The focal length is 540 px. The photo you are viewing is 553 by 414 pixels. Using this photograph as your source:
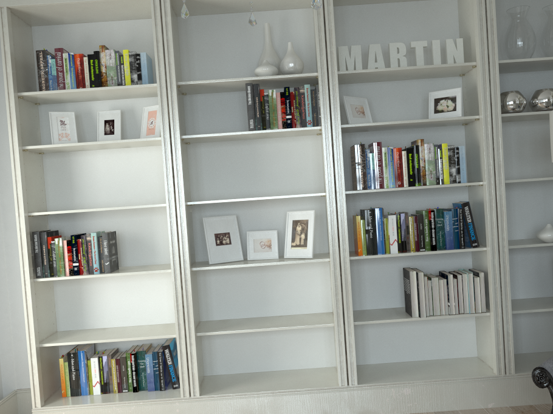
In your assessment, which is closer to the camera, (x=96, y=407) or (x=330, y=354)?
(x=96, y=407)

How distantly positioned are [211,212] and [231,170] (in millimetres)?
312

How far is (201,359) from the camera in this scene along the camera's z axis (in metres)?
3.61

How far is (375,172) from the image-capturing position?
3349 millimetres

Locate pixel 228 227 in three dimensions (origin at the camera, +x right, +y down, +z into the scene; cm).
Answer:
(-31, 13, 353)

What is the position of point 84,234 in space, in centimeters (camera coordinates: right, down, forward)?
(-125, 18, 350)

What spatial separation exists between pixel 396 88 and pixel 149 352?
239cm

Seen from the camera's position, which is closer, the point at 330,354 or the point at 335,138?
the point at 335,138

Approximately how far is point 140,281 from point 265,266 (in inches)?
33.7

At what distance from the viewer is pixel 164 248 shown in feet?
12.0

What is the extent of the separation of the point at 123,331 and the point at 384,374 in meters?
1.72

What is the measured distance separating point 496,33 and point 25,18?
2933mm

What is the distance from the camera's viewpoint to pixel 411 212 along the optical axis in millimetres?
3647

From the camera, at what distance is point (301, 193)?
3.65m

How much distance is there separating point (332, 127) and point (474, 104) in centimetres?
95

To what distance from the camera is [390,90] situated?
11.9 ft

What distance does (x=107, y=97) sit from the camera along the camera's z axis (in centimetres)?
354

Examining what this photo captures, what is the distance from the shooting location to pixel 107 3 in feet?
10.8

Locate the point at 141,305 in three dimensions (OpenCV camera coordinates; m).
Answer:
(-0.91, 0.67, 3.66)

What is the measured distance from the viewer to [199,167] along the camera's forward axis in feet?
11.9
